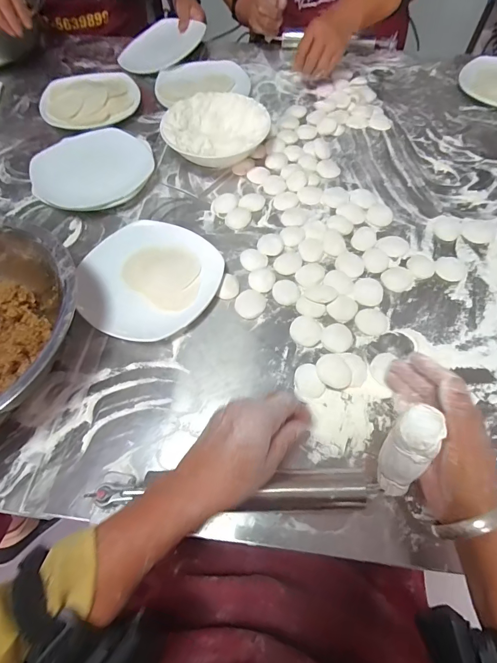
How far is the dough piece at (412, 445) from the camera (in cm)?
30.2
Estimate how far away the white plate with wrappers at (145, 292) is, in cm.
48.2
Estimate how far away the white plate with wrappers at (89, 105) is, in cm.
68.8
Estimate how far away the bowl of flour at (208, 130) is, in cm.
61.5
